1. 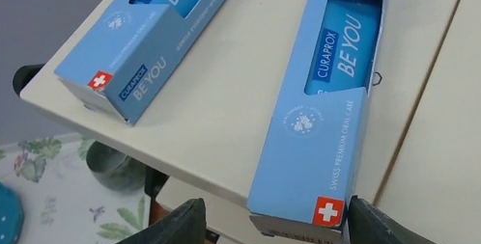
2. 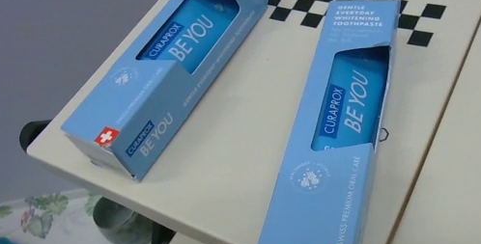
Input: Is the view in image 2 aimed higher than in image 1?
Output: yes
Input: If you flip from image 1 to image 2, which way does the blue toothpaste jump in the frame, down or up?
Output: down
